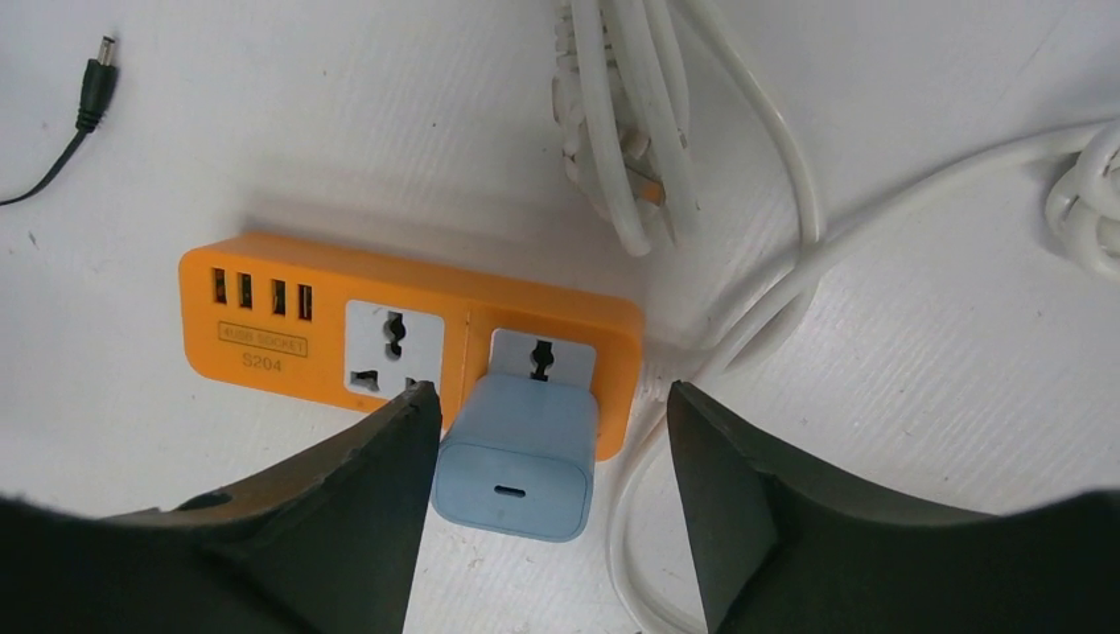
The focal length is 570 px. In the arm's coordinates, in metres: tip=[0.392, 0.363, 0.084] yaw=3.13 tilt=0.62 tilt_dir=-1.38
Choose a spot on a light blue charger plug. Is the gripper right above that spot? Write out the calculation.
Light blue charger plug: pixel (515, 468)
Going straight down, the gripper lands at: (571, 352)
Offset right in the picture ≈ -0.009 m
Offset up in the picture ≈ -0.017 m
Picture right, in the arm's axes = (cos(yaw), sin(yaw)) = (cos(3.13), sin(3.13)) = (-1.000, 0.012)
Picture up, in the arm's axes = (-sin(yaw), cos(yaw)) = (-0.012, -1.000)
Move = offset right × picture right + offset up × picture up = -0.009 × (-1.000, 0.012) + (-0.017) × (-0.012, -1.000) = (0.009, 0.017) m
New position = tip + move = (0.392, 0.363) + (0.009, 0.017) = (0.401, 0.380) m
Length of the move = √(0.009² + 0.017²) = 0.019 m
Lined up (within 0.02 m)? 0.019 < 0.02, so yes
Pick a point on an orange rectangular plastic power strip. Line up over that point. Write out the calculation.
Orange rectangular plastic power strip: pixel (270, 284)
Going straight down, the gripper lands at: (571, 352)
Offset right in the picture ≈ -0.100 m
Offset up in the picture ≈ 0.020 m
Picture right, in the arm's axes = (cos(yaw), sin(yaw)) = (cos(3.13), sin(3.13)) = (-1.000, 0.012)
Picture up, in the arm's axes = (-sin(yaw), cos(yaw)) = (-0.012, -1.000)
Move = offset right × picture right + offset up × picture up = -0.100 × (-1.000, 0.012) + 0.020 × (-0.012, -1.000) = (0.100, -0.021) m
New position = tip + move = (0.392, 0.363) + (0.100, -0.021) = (0.492, 0.342) m
Length of the move = √(0.100² + (-0.021)²) = 0.102 m
Already lined up (within 0.02 m)? 0.102 ≥ 0.02, so no
